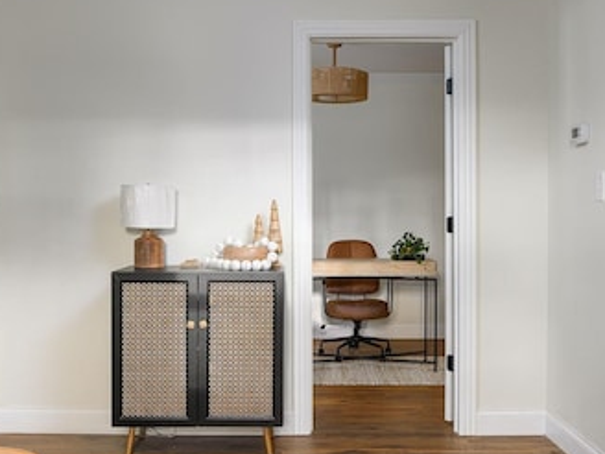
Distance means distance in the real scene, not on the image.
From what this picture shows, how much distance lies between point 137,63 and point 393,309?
3.58 metres

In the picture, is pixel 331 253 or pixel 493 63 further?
pixel 331 253

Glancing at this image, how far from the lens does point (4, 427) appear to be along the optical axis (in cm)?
352

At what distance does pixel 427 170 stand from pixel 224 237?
10.6 ft

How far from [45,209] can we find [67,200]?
0.43 feet

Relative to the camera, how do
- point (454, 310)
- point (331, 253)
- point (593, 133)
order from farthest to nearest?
point (331, 253) → point (454, 310) → point (593, 133)

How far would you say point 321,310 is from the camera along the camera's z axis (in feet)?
20.1

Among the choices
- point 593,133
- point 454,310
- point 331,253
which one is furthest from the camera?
point 331,253

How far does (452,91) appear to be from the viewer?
3.62m

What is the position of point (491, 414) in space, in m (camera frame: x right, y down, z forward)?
(1.02, 1.01, 3.59)

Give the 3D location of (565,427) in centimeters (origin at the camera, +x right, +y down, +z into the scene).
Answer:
(131, 100, 334)

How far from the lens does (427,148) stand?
6285mm

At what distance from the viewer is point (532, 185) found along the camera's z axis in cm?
360

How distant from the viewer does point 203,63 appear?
352cm

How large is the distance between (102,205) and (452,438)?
2.25 meters

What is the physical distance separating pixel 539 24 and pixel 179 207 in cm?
217

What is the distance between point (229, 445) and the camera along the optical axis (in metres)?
3.40

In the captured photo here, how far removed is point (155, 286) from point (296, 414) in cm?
106

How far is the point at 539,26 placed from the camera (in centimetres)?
358

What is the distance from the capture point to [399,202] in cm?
628

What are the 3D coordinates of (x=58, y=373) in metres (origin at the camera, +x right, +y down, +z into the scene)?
(-1.33, 0.80, 3.54)

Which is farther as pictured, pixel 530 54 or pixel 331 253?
pixel 331 253
